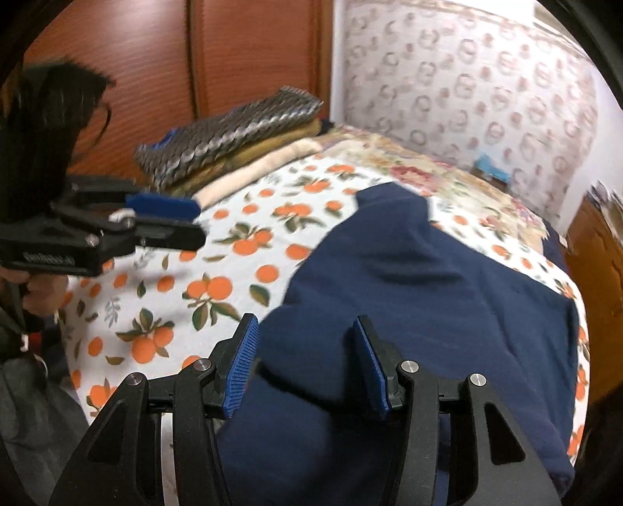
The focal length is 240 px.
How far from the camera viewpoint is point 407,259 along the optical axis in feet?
0.475

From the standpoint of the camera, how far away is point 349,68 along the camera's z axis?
1650 millimetres

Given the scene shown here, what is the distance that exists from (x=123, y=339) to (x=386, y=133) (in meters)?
2.264

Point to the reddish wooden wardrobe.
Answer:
[156, 58]

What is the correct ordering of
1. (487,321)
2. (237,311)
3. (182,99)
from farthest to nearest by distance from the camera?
1. (182,99)
2. (237,311)
3. (487,321)

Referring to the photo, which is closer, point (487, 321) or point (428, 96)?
point (487, 321)

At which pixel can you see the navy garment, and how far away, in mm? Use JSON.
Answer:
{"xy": [428, 296], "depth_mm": 137}

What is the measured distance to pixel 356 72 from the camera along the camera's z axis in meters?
1.644

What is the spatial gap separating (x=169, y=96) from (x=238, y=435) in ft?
3.221

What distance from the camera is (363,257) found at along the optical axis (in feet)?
0.496

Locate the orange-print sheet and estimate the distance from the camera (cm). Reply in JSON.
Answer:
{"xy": [203, 288], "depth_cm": 19.9}

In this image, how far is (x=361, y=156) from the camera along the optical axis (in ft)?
3.610

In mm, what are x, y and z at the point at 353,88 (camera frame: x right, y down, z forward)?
(449, -1570, 1768)

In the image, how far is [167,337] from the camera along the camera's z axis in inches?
6.42

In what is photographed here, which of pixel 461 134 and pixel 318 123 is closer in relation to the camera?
pixel 318 123

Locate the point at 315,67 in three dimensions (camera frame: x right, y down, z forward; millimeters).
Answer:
(61, -1057, 1011)

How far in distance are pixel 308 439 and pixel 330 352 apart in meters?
0.048

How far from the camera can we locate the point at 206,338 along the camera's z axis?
0.546 feet

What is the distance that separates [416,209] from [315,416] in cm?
14.4

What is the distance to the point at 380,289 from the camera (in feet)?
0.465
